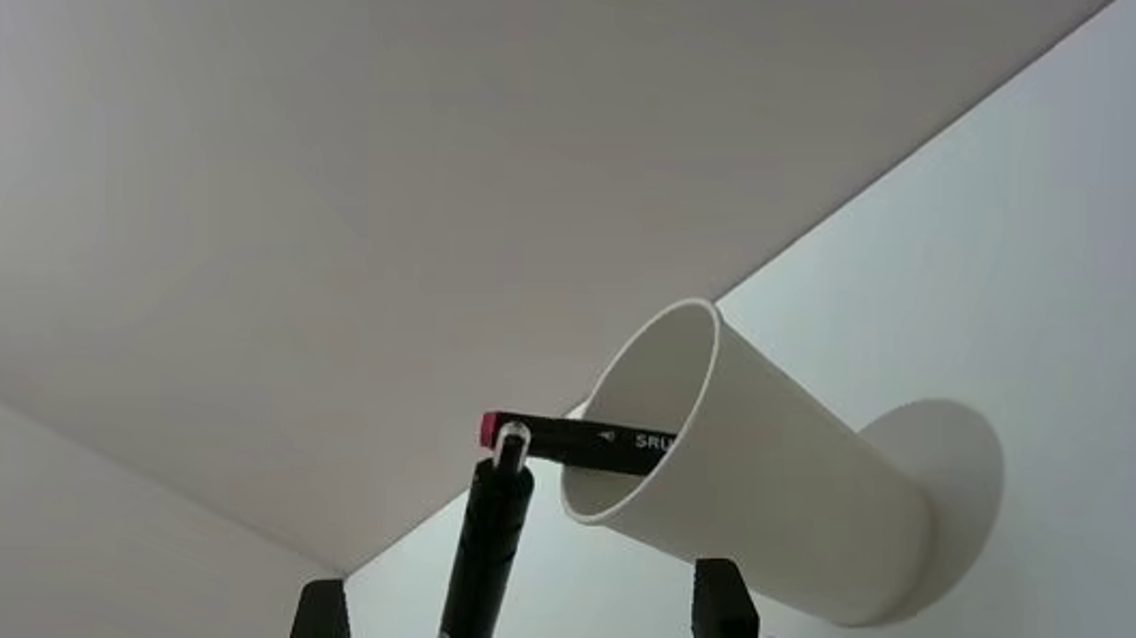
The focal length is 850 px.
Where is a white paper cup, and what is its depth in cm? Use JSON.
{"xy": [765, 484], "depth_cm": 26.5}
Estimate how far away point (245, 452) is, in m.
0.897
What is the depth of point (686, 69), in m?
0.444
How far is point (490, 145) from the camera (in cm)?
51.6
